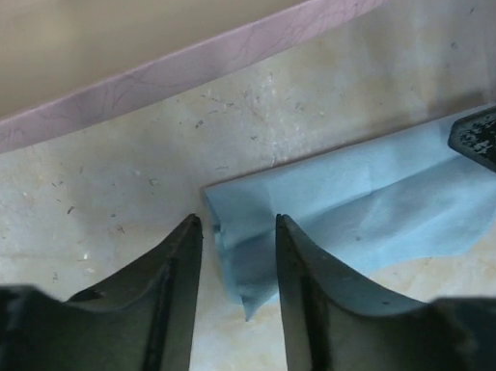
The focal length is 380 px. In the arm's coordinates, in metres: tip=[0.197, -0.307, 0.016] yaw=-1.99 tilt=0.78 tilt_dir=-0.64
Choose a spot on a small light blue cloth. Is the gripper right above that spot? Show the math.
Small light blue cloth: at (397, 198)
Spot straight below the gripper: (236, 222)
Gap right in the picture ≈ 0.070 m
Gap up in the picture ≈ 0.007 m
Picture right, in the arm's axes = (cos(yaw), sin(yaw)) = (cos(-1.99), sin(-1.99)) = (-0.407, -0.913)
Picture up, in the arm's axes = (-sin(yaw), cos(yaw)) = (0.913, -0.407)
Move = gap right · picture right + gap up · picture up = 0.070 · (-0.407, -0.913) + 0.007 · (0.913, -0.407) = (-0.022, -0.067) m
Target = tip + move = (0.197, -0.307) + (-0.022, -0.067) = (0.175, -0.374) m
Length of the move = √((-0.022)² + (-0.067)²) = 0.071 m
Lined up (within 0.02 m)? 0.071 ≥ 0.02, so no
